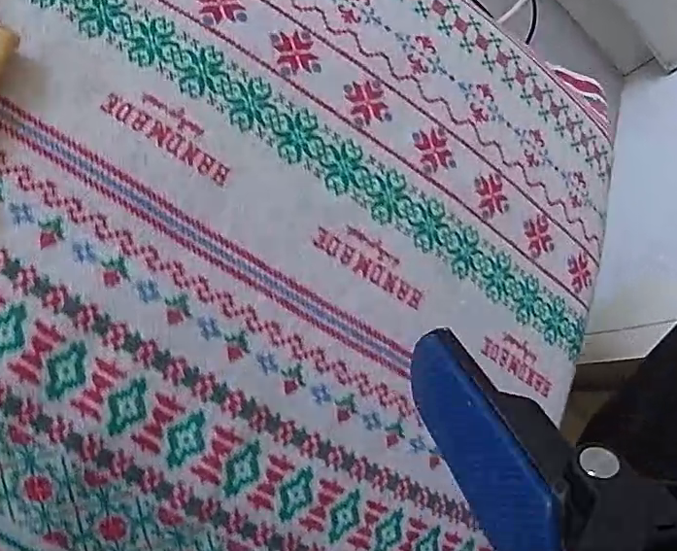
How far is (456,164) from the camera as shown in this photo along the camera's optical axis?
20.3 cm

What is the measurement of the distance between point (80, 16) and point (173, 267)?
0.256 feet

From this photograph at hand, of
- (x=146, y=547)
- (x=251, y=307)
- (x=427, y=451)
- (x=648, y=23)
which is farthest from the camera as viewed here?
(x=648, y=23)

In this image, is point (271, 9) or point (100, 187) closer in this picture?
point (100, 187)

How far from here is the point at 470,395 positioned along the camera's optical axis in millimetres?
99

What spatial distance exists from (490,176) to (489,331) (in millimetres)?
55

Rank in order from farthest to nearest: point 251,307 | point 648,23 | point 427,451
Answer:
1. point 648,23
2. point 427,451
3. point 251,307

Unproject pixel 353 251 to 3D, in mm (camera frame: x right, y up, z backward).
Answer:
(4, 7, -179)

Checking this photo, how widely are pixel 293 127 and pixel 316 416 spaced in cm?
8.4

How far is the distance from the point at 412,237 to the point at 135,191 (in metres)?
0.087

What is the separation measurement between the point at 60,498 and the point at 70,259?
62 millimetres

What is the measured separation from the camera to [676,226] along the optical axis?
0.531 meters

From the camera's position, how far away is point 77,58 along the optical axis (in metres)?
0.146

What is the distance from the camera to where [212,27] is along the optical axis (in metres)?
0.167

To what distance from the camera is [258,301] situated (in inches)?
6.41

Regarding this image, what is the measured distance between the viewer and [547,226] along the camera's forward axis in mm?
224

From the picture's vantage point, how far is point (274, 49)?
176 millimetres

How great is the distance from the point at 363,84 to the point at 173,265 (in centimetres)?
8.8

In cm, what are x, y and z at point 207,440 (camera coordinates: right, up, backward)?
(-3.2, -4.4, -15.1)

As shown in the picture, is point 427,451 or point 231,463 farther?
point 427,451

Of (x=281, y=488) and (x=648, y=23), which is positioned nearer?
(x=281, y=488)

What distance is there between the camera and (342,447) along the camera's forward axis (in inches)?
6.67

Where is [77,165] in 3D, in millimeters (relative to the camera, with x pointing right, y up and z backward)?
(-67, 28, -143)
